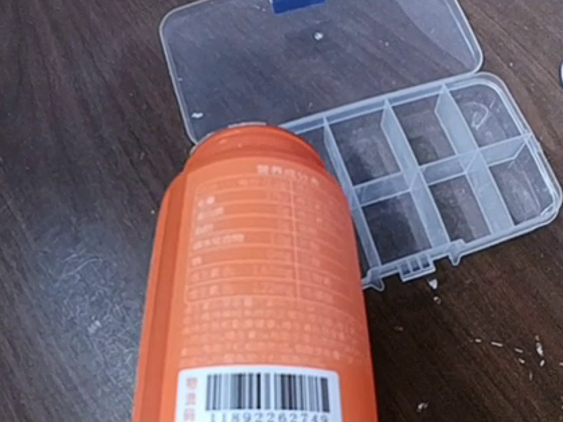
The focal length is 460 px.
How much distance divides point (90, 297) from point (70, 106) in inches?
3.94

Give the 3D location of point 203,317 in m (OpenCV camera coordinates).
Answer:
(-0.014, 0.019, 0.078)

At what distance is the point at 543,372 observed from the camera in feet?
0.468

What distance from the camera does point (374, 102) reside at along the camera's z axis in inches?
6.80

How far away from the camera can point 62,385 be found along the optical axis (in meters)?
0.160

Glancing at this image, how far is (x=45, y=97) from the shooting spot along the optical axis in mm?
214

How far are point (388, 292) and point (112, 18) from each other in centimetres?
20.4

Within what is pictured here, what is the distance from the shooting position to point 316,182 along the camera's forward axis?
10.4 centimetres

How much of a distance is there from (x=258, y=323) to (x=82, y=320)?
0.401 feet

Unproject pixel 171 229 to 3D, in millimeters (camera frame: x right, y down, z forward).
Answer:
(-24, 4, 98)

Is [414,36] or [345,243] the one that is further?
[414,36]

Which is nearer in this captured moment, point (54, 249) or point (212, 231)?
point (212, 231)

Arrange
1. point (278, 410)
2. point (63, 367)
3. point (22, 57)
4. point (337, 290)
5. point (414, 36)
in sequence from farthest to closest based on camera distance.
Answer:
point (22, 57) > point (414, 36) > point (63, 367) > point (337, 290) > point (278, 410)

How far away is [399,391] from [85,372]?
4.73 inches

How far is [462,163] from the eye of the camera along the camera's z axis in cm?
16.2

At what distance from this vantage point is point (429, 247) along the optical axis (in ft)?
0.507

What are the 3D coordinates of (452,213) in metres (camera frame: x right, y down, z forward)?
(0.062, 0.000, 0.159)

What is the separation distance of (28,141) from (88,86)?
0.041 m

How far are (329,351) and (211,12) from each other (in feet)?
0.644

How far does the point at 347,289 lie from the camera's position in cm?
9.0

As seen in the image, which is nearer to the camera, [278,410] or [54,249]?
[278,410]

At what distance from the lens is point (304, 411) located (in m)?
0.068

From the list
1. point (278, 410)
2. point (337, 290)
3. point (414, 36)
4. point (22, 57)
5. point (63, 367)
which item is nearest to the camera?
point (278, 410)
